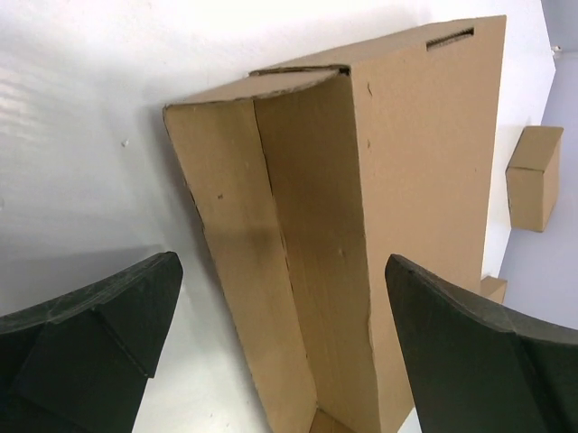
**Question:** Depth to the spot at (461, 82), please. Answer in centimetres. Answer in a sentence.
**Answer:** The estimated depth of the spot at (461, 82) from the camera is 20.8 cm.

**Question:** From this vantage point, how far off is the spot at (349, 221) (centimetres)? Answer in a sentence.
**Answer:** From the viewpoint of this photo, the spot at (349, 221) is 16.7 cm away.

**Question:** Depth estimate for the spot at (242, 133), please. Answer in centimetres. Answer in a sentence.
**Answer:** The z-distance from the camera to the spot at (242, 133) is 16.9 cm.

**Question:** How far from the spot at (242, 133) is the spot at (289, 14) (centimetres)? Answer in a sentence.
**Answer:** A string stretched from the spot at (289, 14) to the spot at (242, 133) would measure 7.0 cm.

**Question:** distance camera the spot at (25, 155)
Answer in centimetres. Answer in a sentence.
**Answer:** In this image, the depth of the spot at (25, 155) is roughly 11.6 cm.

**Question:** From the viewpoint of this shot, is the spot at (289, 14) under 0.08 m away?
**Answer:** no

